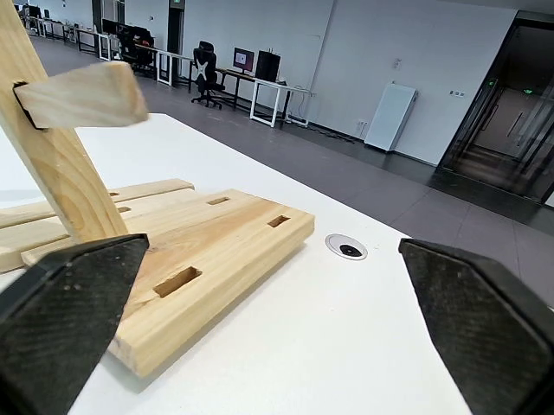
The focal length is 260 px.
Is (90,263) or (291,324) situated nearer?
(90,263)

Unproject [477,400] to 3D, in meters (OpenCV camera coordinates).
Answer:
(0.046, 0.040, 0.059)

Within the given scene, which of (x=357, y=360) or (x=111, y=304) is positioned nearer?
(x=111, y=304)

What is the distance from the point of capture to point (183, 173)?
43.9 cm

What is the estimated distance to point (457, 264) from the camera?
6.8cm

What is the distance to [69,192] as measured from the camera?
0.155 m

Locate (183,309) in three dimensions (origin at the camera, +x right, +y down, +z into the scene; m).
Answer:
(-0.061, 0.057, 0.173)

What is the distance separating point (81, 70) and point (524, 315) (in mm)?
151

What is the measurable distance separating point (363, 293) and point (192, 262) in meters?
0.176

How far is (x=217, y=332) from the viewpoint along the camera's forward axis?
0.629 feet

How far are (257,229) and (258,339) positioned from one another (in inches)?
4.48

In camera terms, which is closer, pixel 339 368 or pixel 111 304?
pixel 111 304

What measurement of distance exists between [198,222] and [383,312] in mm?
206

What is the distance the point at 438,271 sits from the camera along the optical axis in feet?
0.246

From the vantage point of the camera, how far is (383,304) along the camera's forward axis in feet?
0.877

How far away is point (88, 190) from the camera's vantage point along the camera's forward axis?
0.165m

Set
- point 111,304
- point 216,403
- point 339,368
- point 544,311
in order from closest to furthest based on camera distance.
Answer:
point 544,311 < point 111,304 < point 216,403 < point 339,368

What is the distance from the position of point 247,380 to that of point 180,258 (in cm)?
10.3

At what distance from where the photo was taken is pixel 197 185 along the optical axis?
0.411 metres

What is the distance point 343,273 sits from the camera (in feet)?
0.972

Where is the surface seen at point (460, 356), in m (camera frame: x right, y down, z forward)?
(0.046, 0.033, 0.065)

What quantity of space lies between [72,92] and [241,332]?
0.568 feet

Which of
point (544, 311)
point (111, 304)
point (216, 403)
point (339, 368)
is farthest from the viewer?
point (339, 368)
